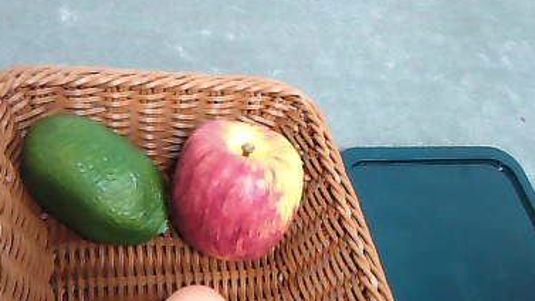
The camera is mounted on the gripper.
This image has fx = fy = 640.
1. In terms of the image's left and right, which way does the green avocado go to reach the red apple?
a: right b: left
a
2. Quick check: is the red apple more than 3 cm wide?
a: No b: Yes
b
